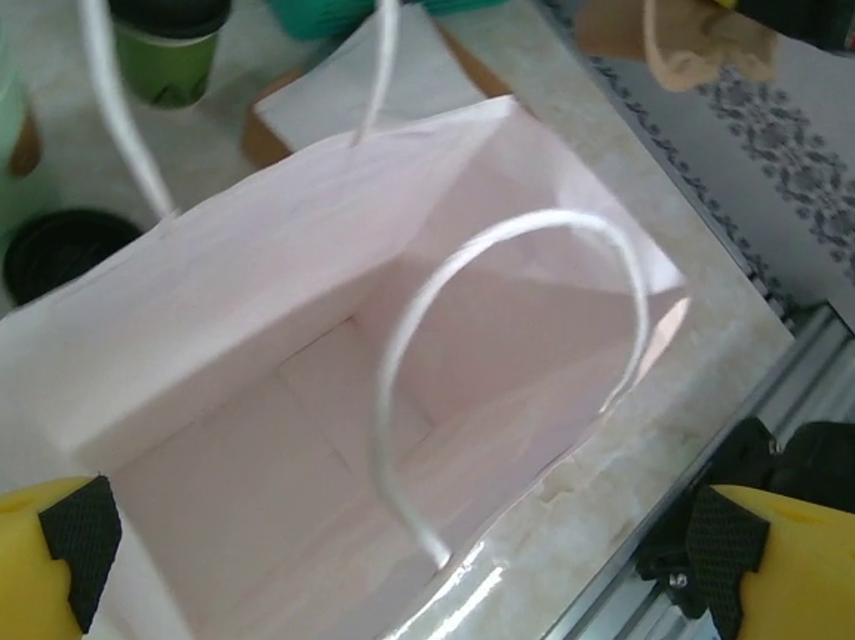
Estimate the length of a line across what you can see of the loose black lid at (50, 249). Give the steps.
Real span ~ 7.8 cm
Opposite edges: (3, 275), (117, 215)
Span in pixels = sqrt((117 - 3)**2 + (275 - 215)**2) = 129 px
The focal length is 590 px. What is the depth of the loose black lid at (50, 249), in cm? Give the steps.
Depth = focal length * real span / span in pixels = 590 * 7.8 / 129 = 35.7 cm
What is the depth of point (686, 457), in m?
0.525
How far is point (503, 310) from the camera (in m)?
0.320
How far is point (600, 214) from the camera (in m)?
0.240
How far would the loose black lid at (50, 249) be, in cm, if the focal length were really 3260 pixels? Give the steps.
Depth = focal length * real span / span in pixels = 3260 * 7.8 / 129 = 197.1 cm
